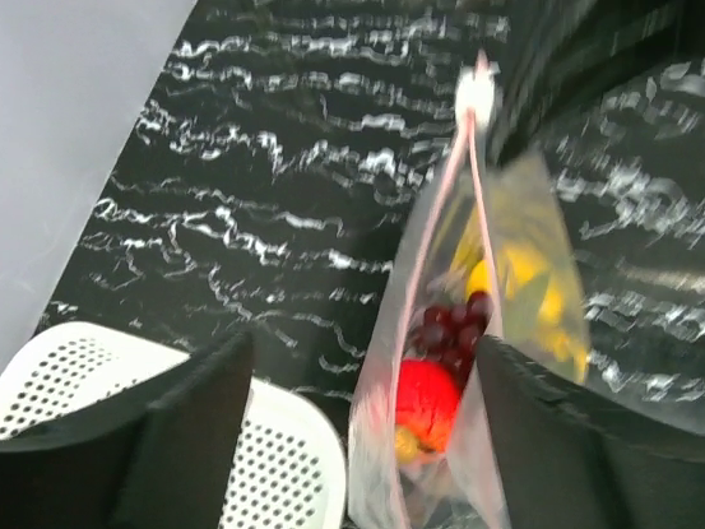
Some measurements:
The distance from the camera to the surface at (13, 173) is 0.551 metres.
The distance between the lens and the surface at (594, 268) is 0.464 metres.
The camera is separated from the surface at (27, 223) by 0.574 metres.
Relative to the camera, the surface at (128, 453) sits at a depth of 0.070 metres.
